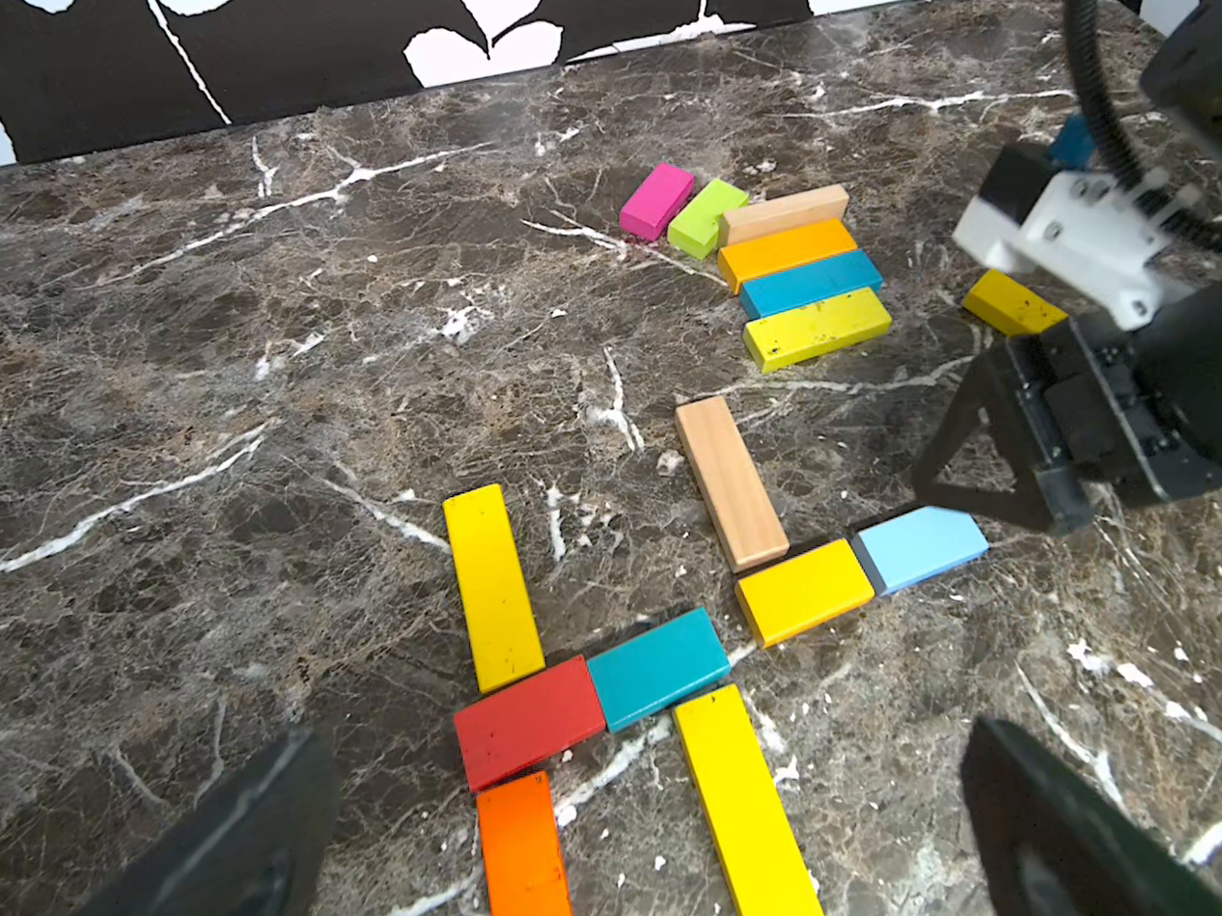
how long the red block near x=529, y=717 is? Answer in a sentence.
It measures roughly 5.9cm.
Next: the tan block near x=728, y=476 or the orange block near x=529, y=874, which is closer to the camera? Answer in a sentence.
The orange block sits closer.
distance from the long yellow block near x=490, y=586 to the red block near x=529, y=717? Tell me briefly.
Around 5.9cm.
